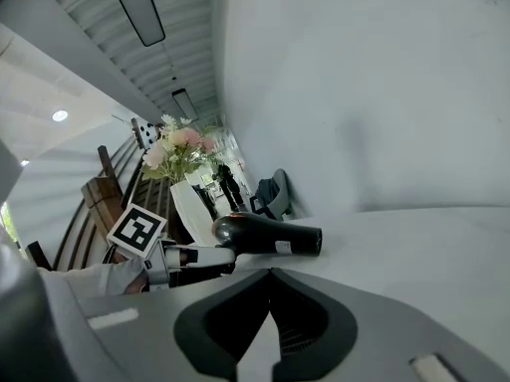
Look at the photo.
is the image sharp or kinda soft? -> It's a bit soft and hazy, especially in the background.
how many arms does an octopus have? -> An octopus has eight arms.
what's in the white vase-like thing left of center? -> Pink and white flowers with some greenery.
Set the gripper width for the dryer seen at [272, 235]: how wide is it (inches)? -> I'd say 2.4 inches.
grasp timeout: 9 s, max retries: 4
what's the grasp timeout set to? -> 9 s
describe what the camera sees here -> A tilted wrist-camera view of a black hair dryer on a pale surface, with dark gripper fingers in front and flowers, a square black-and-white marker and a chair behind.
